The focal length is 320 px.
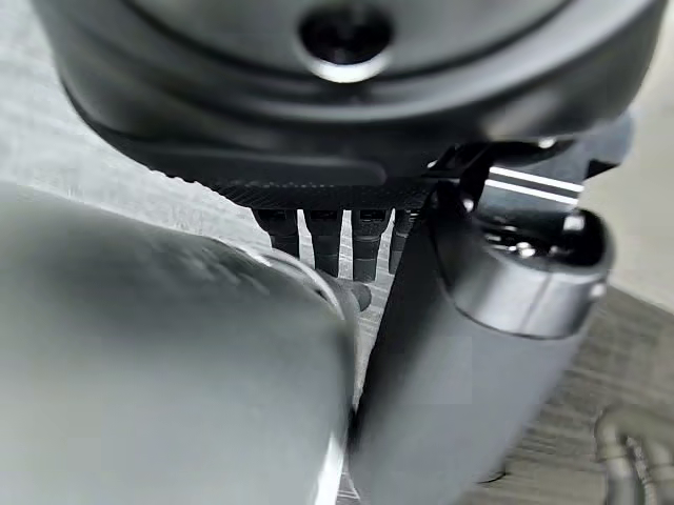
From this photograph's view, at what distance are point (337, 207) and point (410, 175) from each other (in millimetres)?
40

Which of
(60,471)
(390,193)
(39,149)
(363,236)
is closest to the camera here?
(60,471)

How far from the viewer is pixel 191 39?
0.140ft

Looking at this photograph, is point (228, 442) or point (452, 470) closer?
point (228, 442)

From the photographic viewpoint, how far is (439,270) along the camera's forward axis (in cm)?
6.2

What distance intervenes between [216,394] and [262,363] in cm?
1.3

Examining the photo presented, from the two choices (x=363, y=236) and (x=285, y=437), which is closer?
(x=285, y=437)

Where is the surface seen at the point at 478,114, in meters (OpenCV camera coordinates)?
(0.019, -0.023, 0.049)

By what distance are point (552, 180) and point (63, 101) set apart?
76.1 centimetres

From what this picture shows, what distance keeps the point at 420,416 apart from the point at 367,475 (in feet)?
0.120

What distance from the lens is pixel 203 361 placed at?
6.9cm

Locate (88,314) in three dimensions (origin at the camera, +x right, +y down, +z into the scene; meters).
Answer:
(-0.050, 0.009, 0.060)

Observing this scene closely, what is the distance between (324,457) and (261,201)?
7.4 cm

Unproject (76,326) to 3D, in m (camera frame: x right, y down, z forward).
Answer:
(-0.050, 0.011, 0.057)

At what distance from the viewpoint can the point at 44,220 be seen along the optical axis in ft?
0.236

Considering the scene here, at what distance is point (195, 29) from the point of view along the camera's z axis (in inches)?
1.64

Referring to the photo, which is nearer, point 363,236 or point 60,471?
point 60,471

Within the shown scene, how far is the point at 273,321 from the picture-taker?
0.089 metres

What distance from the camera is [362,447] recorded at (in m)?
0.095

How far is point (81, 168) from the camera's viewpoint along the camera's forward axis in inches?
21.66

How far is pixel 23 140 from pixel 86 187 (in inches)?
4.78

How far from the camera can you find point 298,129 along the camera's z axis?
52 millimetres

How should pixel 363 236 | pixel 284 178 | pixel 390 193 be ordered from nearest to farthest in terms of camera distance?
pixel 284 178, pixel 390 193, pixel 363 236
